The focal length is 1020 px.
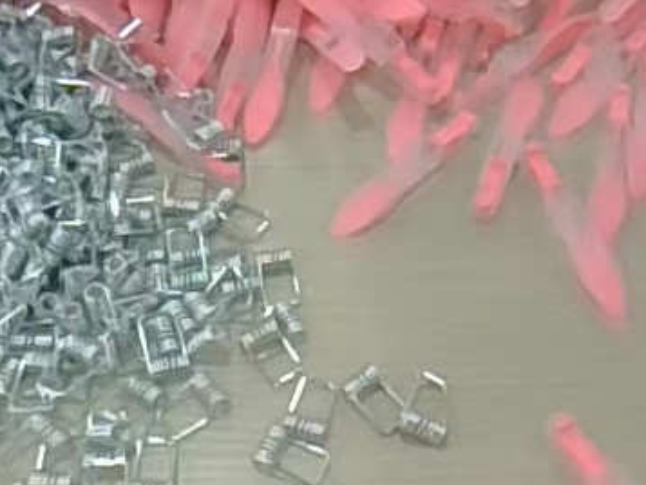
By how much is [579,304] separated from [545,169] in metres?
0.061

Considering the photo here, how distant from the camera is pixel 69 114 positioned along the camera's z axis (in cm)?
39.9

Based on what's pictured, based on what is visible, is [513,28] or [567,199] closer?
[567,199]

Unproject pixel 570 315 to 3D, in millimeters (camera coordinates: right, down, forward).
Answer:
(89, 26, 364)

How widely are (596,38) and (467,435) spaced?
19.2 centimetres

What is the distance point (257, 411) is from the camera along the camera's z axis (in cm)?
33.9

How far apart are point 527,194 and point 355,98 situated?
8.3cm

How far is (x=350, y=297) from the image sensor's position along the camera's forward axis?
367 mm

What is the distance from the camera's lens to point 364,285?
370 mm

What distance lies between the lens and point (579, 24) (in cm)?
43.4

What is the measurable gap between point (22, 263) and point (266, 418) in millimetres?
101

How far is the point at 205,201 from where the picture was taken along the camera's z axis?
1.268ft

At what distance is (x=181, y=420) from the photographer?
33.6cm

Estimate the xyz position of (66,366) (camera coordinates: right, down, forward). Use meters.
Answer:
(-0.086, 0.042, 0.342)

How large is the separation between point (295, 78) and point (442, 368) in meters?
0.145

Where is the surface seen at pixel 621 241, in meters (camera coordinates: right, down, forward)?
(0.113, 0.000, 0.381)

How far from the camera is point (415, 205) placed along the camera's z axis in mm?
391

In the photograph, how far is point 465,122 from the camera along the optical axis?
410 mm

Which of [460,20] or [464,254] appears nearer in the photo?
[464,254]

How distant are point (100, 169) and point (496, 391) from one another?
0.171 m

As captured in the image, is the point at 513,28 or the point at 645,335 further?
the point at 513,28
